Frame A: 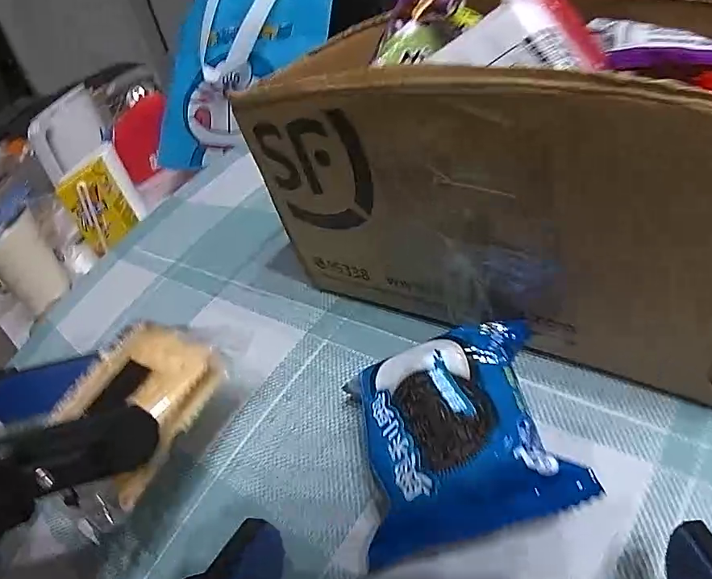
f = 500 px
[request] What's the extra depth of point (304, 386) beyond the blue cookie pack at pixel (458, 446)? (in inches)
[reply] By about 2.9 in.
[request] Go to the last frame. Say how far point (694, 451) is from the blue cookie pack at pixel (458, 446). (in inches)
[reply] About 3.1 in.
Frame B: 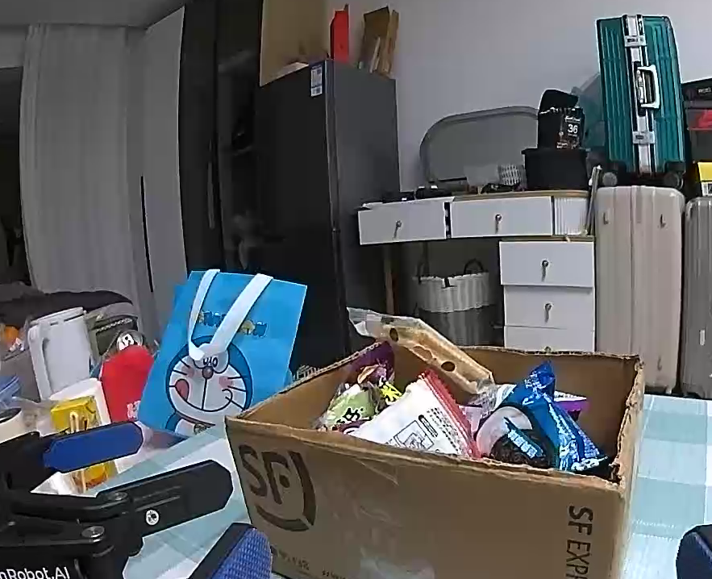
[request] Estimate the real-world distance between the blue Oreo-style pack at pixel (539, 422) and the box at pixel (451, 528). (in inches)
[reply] Roughly 2.5 in in a straight line.
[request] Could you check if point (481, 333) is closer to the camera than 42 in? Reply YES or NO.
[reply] NO.
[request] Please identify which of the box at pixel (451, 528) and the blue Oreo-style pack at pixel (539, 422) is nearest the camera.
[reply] Looks like the box.
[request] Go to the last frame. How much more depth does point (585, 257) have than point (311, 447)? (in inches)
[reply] It's 53.3 in deeper.
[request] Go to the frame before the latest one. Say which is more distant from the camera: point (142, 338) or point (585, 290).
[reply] Farther: point (142, 338)
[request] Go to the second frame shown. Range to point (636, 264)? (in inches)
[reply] 57.0 in.
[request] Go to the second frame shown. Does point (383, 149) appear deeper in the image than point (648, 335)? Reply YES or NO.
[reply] YES.
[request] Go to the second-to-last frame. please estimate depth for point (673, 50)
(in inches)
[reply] It's 5.9 in away.
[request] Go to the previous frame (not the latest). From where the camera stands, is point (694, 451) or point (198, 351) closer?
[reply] The nearer one is point (694, 451).
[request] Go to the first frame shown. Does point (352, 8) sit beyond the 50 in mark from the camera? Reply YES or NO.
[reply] YES.
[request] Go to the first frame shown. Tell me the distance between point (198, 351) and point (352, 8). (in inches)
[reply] Roughly 82.8 in in a straight line.
